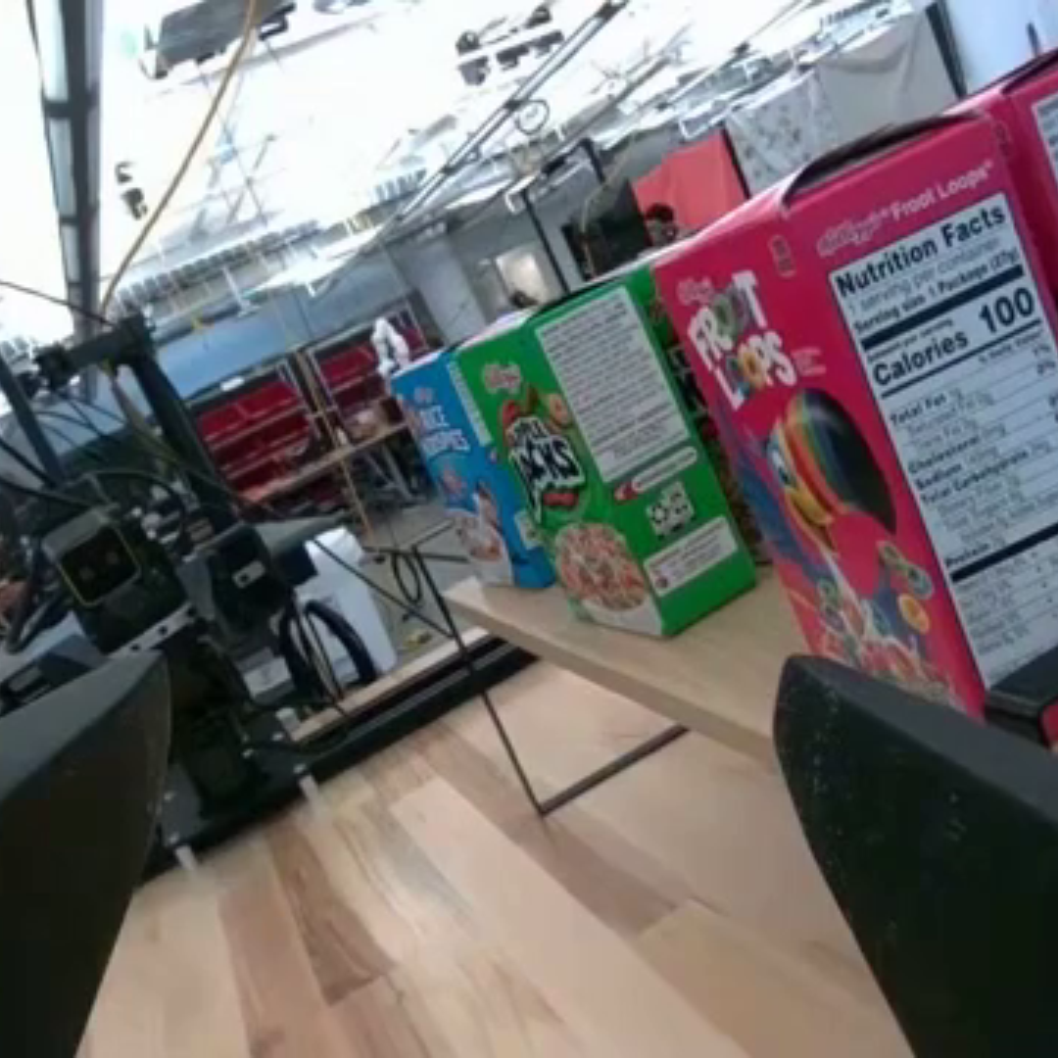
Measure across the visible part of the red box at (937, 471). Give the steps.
Real span ≈ 10.7 cm
Edges: (809, 168), (1019, 666)
Span in the image = sqrt((1019 - 809)^2 + (666 - 168)^2) = 540 px
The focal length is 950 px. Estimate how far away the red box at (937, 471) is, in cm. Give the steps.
Distance = focal length * real span / span in the image = 950 * 10.7 / 540 = 18.8 cm
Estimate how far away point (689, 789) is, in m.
0.52
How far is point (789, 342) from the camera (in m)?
0.19
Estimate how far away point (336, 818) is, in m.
0.69
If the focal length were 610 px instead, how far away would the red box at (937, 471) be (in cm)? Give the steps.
Distance = focal length * real span / span in the image = 610 * 10.7 / 540 = 12.1 cm
